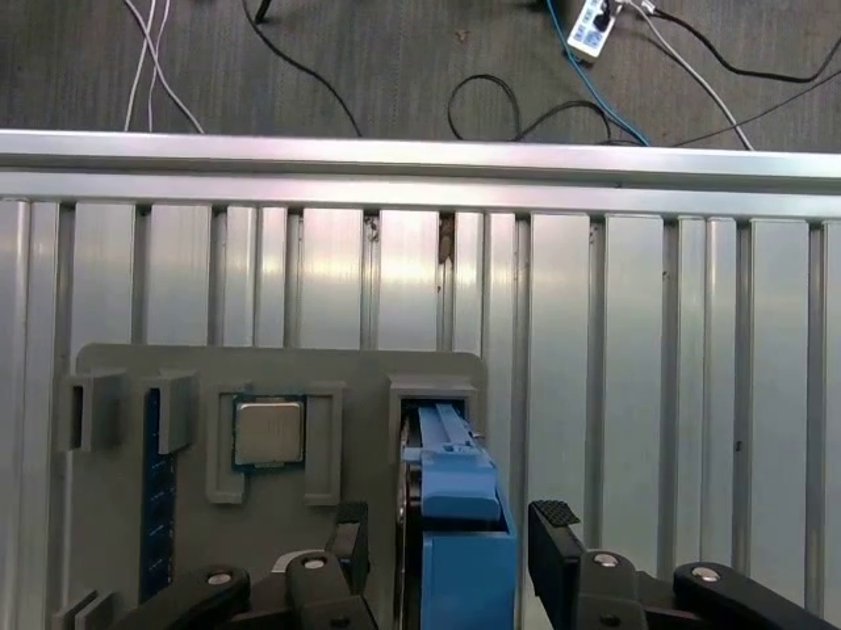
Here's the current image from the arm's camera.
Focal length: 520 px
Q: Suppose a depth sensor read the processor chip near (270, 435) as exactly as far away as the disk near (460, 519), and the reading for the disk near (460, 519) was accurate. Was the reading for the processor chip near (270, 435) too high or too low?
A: too low
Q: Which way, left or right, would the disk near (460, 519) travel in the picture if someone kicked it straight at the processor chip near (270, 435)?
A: left
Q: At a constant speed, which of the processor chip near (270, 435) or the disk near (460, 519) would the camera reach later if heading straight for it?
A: the processor chip
